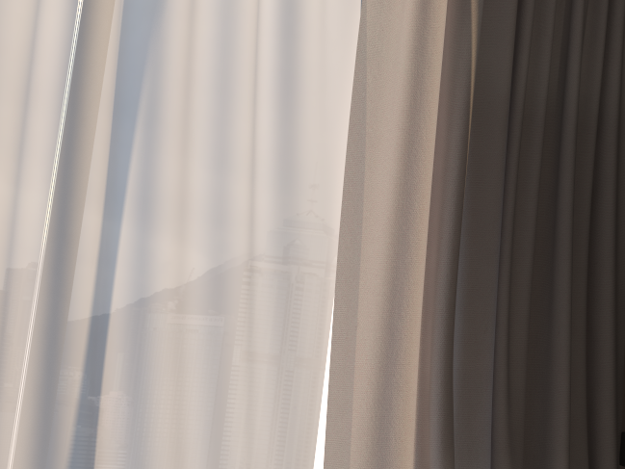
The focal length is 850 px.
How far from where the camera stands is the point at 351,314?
7.14ft

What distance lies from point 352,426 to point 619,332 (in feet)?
2.93

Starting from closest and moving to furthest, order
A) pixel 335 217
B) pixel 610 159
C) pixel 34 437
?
pixel 34 437 → pixel 335 217 → pixel 610 159

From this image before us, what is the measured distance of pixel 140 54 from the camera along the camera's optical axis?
6.56 feet

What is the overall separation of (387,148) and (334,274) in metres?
0.36

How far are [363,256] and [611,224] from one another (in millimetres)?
826

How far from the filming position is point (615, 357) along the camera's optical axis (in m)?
2.42

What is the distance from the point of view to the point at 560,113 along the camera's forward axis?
2.49 meters

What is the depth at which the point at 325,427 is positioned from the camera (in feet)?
7.13

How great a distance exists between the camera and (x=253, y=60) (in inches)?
81.3

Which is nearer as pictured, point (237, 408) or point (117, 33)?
point (117, 33)

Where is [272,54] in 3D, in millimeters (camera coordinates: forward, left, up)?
(2146, 99, 451)

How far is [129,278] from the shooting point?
6.52 feet

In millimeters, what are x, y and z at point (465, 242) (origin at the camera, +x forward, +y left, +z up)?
(2300, -420, -22)

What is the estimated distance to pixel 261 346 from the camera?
6.98ft

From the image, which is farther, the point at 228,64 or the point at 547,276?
the point at 547,276

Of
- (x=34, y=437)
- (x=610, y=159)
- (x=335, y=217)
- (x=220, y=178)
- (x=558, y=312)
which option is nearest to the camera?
(x=34, y=437)

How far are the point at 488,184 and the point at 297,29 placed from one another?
0.67 metres

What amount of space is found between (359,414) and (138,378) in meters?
0.57

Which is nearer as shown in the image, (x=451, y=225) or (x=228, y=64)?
(x=228, y=64)

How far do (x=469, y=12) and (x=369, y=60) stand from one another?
330mm

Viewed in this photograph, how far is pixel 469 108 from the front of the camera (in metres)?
2.23

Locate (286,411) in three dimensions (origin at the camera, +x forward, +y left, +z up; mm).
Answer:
(2140, 62, -440)
